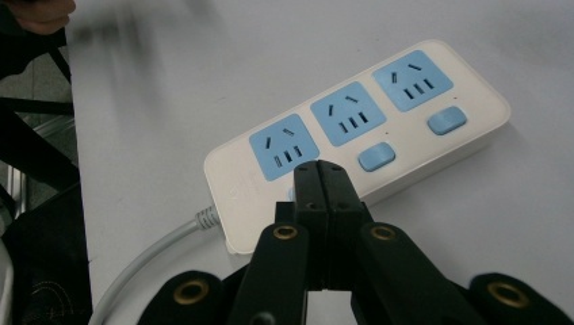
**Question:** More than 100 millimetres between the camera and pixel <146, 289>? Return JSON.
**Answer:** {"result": true}

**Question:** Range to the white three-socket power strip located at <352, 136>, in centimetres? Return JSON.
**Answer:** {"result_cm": 16.4}

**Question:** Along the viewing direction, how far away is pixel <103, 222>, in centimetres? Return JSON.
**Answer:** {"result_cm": 21.8}

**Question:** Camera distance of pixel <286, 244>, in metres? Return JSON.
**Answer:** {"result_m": 0.066}

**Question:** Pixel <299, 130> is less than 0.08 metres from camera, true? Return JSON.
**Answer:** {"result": false}

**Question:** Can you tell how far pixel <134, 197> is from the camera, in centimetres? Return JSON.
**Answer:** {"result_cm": 22.1}

